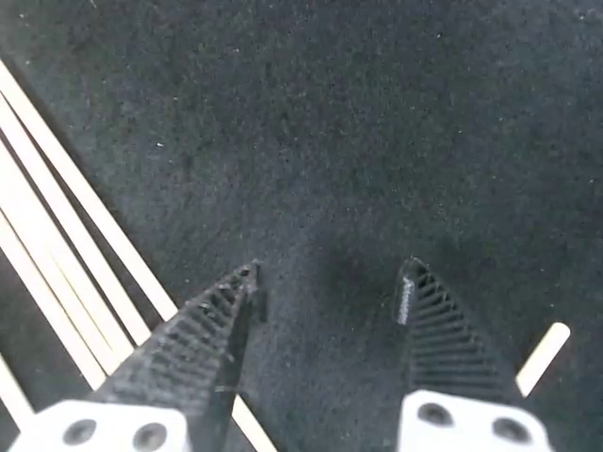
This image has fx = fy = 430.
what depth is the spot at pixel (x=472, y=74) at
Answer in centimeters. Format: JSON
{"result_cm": 15.1}

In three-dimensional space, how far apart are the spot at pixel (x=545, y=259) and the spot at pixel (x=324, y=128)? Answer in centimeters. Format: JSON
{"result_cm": 9.0}

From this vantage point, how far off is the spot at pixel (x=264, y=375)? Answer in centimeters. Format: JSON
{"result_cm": 15.2}

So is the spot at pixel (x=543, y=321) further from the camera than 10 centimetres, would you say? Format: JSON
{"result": true}

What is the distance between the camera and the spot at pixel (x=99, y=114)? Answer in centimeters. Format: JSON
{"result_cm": 15.3}

